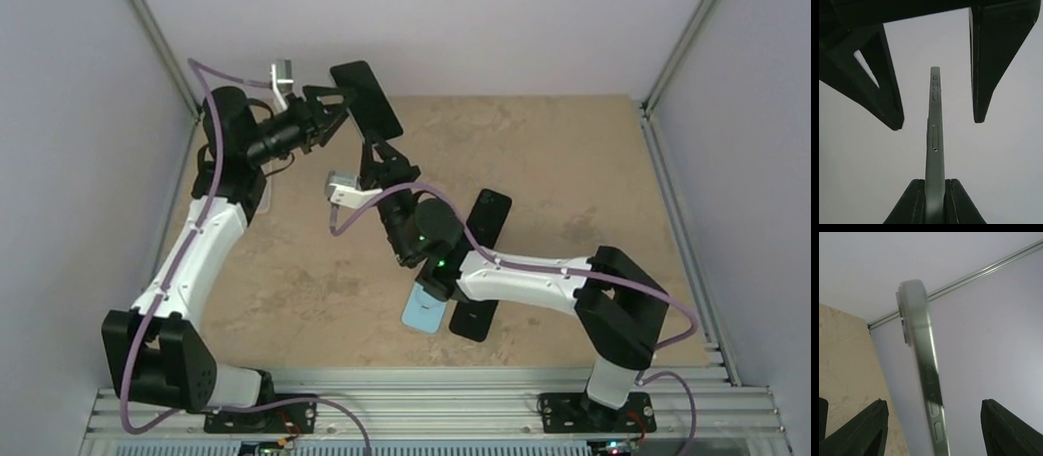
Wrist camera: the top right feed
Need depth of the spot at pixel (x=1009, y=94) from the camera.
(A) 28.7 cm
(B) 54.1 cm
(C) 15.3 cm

B

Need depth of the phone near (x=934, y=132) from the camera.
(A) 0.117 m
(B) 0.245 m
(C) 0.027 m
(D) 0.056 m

A

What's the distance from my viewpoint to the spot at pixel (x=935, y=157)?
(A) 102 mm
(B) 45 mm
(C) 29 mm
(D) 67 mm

A

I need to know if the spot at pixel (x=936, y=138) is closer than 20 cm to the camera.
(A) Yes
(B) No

A

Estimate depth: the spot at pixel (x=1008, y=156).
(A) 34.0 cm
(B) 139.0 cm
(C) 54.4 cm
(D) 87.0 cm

C

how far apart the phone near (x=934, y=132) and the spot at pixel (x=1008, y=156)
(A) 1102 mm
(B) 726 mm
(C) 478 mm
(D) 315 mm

C

